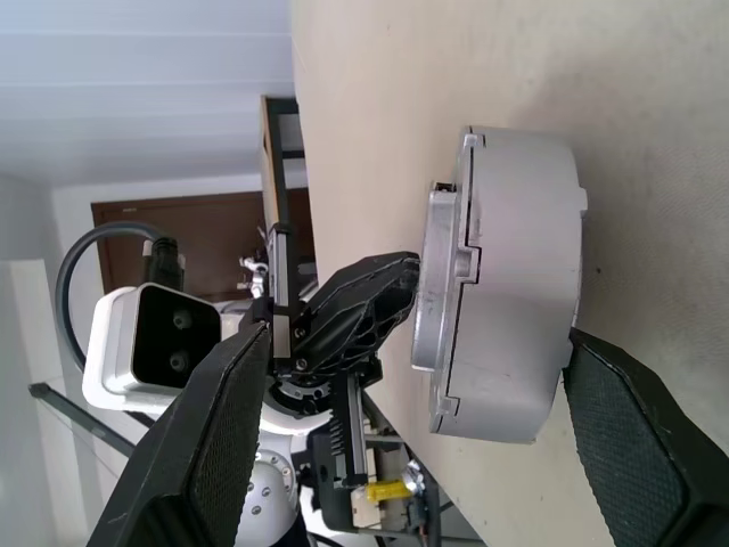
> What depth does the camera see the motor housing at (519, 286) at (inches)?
The camera is 3.6 in from the motor housing at (519, 286).
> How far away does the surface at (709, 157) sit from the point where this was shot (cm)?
Somewhere near 9.5 cm.
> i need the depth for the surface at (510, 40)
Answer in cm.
Maybe 15.4 cm.
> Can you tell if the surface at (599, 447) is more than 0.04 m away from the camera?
yes
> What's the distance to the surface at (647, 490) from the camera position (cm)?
The surface at (647, 490) sits about 6.7 cm away.
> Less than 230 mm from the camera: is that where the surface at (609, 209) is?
yes
